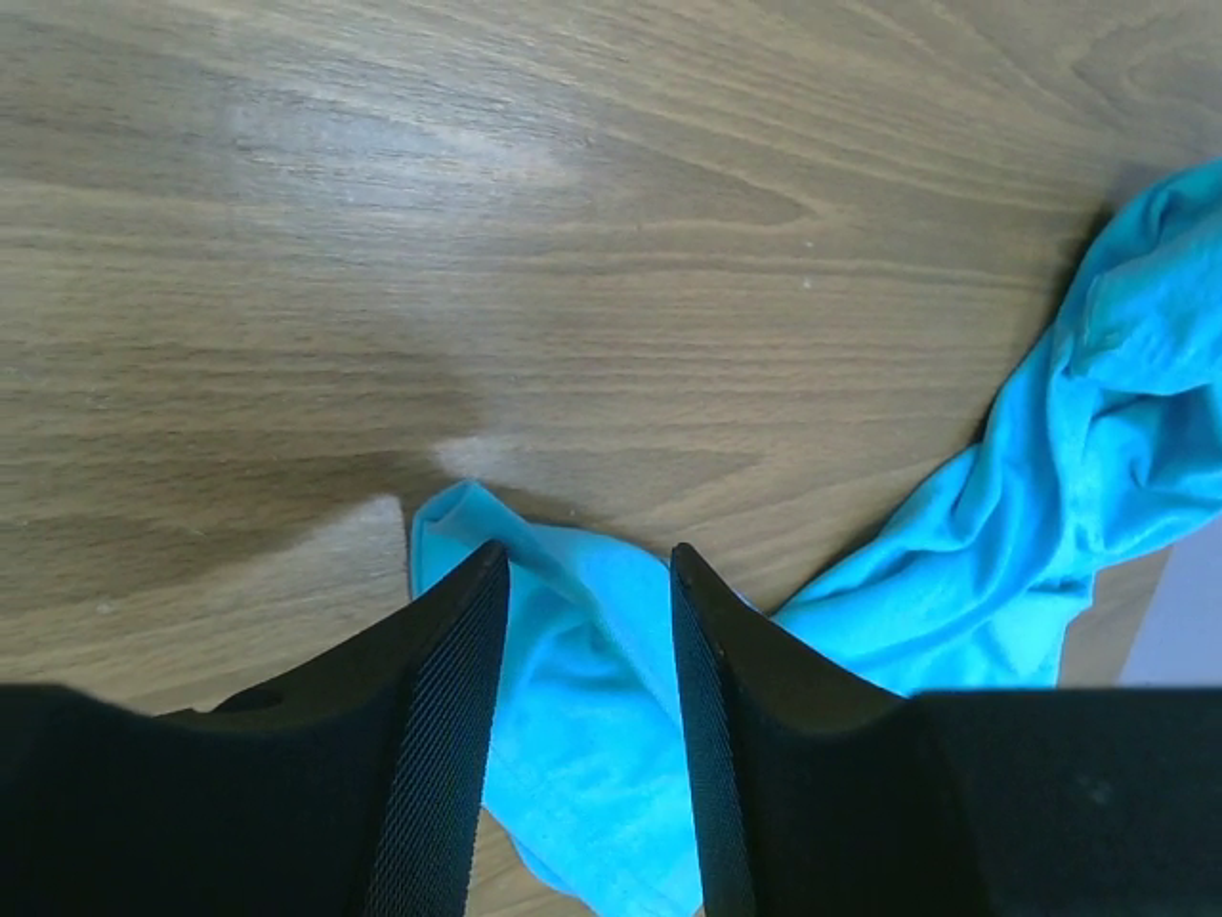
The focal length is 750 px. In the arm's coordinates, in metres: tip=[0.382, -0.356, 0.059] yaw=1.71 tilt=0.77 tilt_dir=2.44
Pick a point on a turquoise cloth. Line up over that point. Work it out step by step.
Turquoise cloth: pixel (1096, 463)
Where the gripper would land: (510, 508)
Offset right in the picture ≈ 0.258 m
Offset up in the picture ≈ -0.043 m (measured in the arm's xy plane; from this camera angle, the point appears above the landing spot)
Picture right, in the arm's axes = (cos(yaw), sin(yaw)) = (cos(1.71), sin(1.71)) = (-0.139, 0.990)
Picture up, in the arm's axes = (-sin(yaw), cos(yaw)) = (-0.990, -0.139)
Move = offset right × picture right + offset up × picture up = 0.258 × (-0.139, 0.990) + (-0.043) × (-0.990, -0.139) = (0.007, 0.261) m
New position = tip + move = (0.382, -0.356) + (0.007, 0.261) = (0.389, -0.095) m
Length of the move = √(0.007² + 0.261²) = 0.261 m
Lined up before the move (within 0.02 m)? 0.261 ≥ 0.02, so no
